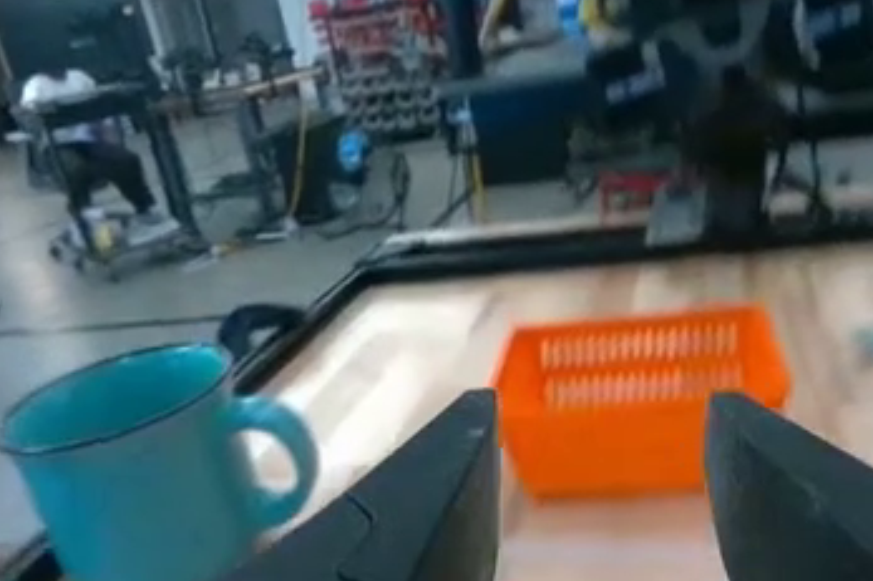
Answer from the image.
(1) Say the move that gets the fingers lined up with the teal cup. Roughly is fine. Don't use digits.
Solution: Left: seven inches / down: seven inches
(2) How should I move, left or right, to get my gripper in line with the orange basket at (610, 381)?
Solution: Right
(3) Teleop check — nudging the hand 4.6 inches forward, would it still be short of the teal cup?
Solution: Yep
(4) how far away is the orange basket from the camera in this shot
Roughly is fine. Don't use digits.
Solution: Seventeen inches
